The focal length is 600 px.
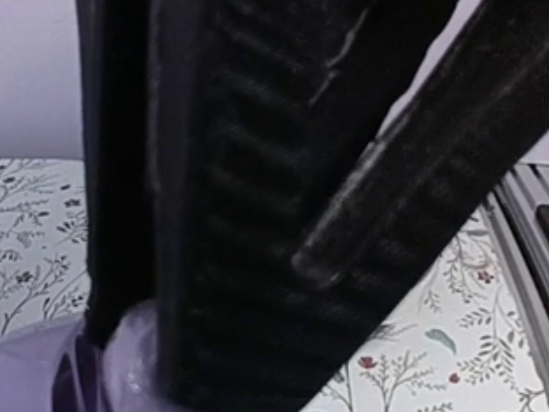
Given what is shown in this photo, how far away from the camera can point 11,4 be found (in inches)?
24.15

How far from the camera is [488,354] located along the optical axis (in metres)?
0.38

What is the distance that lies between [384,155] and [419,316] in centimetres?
37.6

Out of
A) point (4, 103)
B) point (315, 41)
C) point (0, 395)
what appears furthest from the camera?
point (4, 103)

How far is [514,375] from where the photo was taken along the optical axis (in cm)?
35.7

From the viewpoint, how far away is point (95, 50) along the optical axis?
6.0cm

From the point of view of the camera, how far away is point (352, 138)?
0.07 meters

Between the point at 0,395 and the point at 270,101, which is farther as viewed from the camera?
the point at 0,395

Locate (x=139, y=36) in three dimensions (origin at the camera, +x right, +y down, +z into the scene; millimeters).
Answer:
(-14, -18, 60)

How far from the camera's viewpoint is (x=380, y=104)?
7.5 cm

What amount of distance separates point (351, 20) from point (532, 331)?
38.5cm

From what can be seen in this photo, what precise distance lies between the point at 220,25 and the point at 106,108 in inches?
0.95

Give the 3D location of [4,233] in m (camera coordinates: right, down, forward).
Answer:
(-0.241, 0.023, 0.499)

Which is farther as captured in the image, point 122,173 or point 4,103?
point 4,103

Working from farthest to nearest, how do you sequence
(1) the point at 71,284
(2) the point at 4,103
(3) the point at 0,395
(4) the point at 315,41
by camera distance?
1. (2) the point at 4,103
2. (1) the point at 71,284
3. (3) the point at 0,395
4. (4) the point at 315,41

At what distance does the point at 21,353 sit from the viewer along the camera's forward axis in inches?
2.82

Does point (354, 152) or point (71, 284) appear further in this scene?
point (71, 284)

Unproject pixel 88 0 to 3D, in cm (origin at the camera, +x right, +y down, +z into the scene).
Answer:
(-2.0, -2.3, 6.1)

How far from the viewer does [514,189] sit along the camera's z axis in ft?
1.96

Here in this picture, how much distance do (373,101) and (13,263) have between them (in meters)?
0.45

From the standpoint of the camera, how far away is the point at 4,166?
0.63 meters

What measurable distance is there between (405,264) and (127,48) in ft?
0.12

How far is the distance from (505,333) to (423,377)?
81 mm
